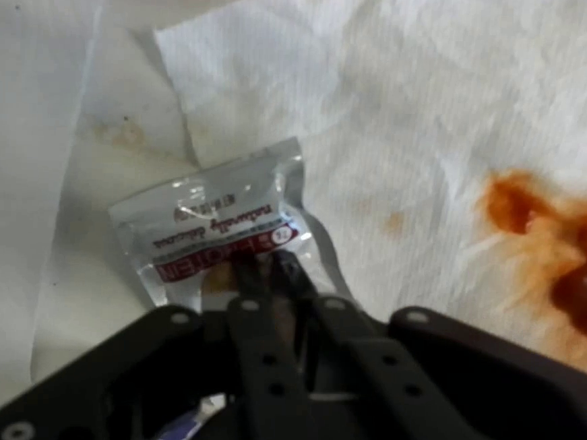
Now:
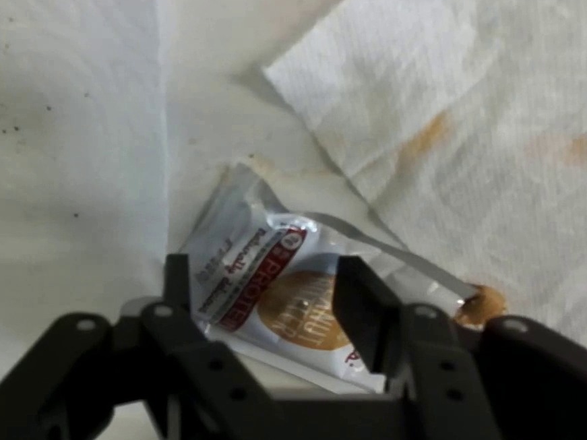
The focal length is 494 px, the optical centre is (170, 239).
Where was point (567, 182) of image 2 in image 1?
[378, 250]
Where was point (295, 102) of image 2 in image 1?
[176, 78]
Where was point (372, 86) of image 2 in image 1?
[244, 93]
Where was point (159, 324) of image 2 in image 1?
on the gripper
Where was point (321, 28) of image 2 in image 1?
[215, 18]
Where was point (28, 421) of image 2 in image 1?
on the gripper
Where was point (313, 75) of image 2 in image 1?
[197, 60]
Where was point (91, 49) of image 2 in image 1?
out of view
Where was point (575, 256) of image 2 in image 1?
hidden
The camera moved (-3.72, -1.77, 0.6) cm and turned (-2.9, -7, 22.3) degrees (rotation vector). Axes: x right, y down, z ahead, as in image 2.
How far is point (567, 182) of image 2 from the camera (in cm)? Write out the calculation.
In image 1: (378, 250)
Lens distortion: small
Corrected for the turn = (378, 250) rotated by (2.9, 7, -22.3) degrees = (436, 128)
Shift in x = 436 − 567 = -131 px
Pixels from centre = 436 − 170 = 266 px
Depth = (focal length × move right − pixels from centre × move ahead) ÷ shift = (494 × (-3.72) − 266 × 0.6) ÷ (-131) = (-1837.68 − 159.6) ÷ (-131) = -1997.28 ÷ (-131) = 15.2 cm
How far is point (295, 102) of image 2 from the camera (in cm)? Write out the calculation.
In image 1: (176, 78)
Lens distortion: small
Corrected for the turn = (176, 78) rotated by (2.9, 7, -22.3) degrees = (168, 49)
Shift in x = 168 − 295 = -127 px
Pixels from centre = 168 − 170 = -2 px
Depth = (focal length × move right − pixels from centre × move ahead) ÷ shift = (494 × (-3.72) − (-2) × 0.6) ÷ (-127) = (-1837.68 − (-1.2)) ÷ (-127) = -1836.48 ÷ (-127) = 14.5 cm
